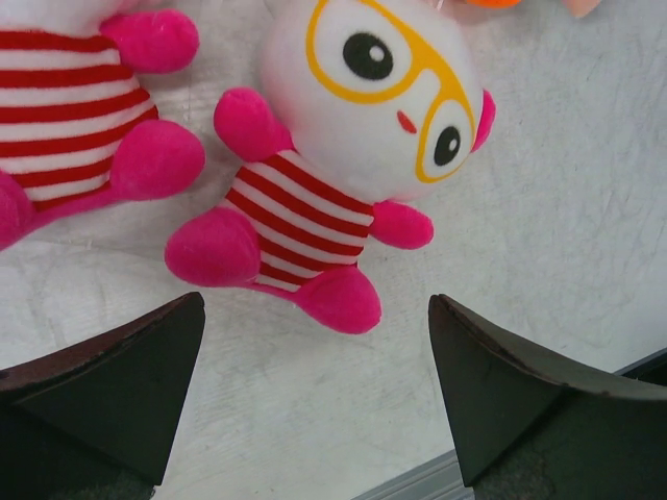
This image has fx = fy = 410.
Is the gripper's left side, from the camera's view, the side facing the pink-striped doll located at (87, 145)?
yes
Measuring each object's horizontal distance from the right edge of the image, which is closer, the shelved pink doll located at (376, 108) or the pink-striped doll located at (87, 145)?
the shelved pink doll
